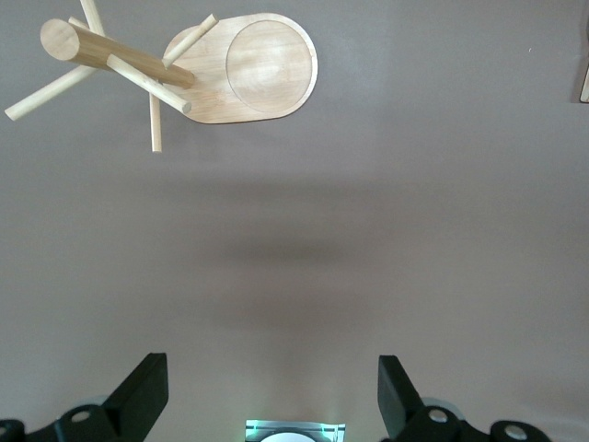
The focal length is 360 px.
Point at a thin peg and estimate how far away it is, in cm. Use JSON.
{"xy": [209, 23], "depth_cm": 35.7}
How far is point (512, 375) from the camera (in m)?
0.669
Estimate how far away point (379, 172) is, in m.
0.549
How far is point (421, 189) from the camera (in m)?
0.557
